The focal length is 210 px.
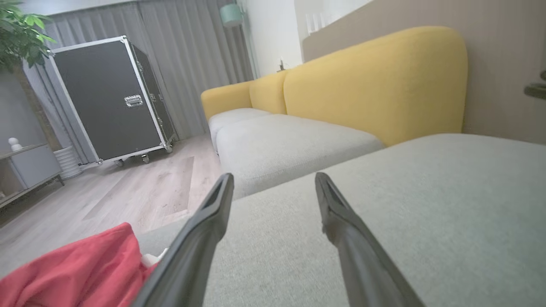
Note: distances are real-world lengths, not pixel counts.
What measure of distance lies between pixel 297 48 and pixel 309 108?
860 mm

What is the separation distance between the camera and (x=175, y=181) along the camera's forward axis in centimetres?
166.2

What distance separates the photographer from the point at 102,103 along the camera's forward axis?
2047mm

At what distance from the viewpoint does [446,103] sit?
0.714m

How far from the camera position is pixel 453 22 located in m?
0.737

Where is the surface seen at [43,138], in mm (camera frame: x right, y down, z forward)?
(-2705, -291, 2311)

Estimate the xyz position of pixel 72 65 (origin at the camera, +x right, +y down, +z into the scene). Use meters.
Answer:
(-1.902, -0.923, 1.874)

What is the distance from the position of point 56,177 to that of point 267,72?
288.9 cm

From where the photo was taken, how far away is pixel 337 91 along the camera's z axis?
0.996m

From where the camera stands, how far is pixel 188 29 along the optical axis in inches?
119.53

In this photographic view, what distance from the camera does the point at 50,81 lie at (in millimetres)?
2553

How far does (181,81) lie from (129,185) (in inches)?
79.90

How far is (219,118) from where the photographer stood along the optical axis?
213.1cm

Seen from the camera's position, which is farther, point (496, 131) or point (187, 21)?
point (187, 21)

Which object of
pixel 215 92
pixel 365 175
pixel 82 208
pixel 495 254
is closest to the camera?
pixel 495 254

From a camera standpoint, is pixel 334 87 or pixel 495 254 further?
pixel 334 87

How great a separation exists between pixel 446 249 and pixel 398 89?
630 millimetres

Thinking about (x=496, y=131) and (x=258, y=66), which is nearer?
(x=496, y=131)

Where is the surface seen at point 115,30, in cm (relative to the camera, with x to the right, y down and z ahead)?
(-218.4, -182.9, 276.2)

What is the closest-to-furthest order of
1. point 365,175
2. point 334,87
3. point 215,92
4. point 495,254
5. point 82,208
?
1. point 495,254
2. point 365,175
3. point 334,87
4. point 82,208
5. point 215,92

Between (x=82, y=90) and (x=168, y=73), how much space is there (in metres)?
1.344

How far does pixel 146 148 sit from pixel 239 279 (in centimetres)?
250.0

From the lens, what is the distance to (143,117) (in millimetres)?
2213
